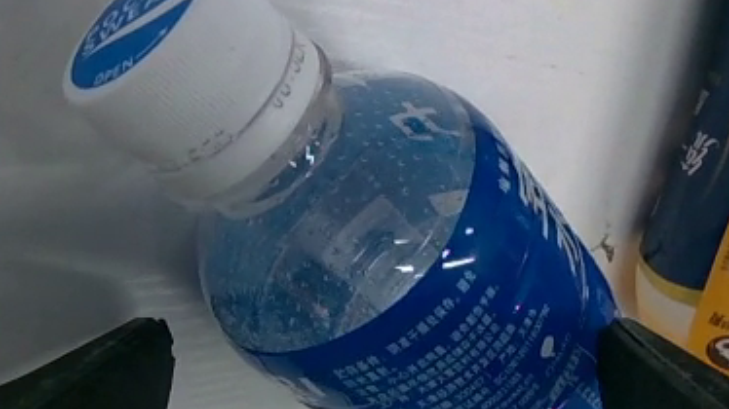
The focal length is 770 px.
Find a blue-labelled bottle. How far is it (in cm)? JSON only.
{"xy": [392, 267], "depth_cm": 11.4}
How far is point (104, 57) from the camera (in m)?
0.10
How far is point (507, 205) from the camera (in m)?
0.12
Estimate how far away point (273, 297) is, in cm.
11.9
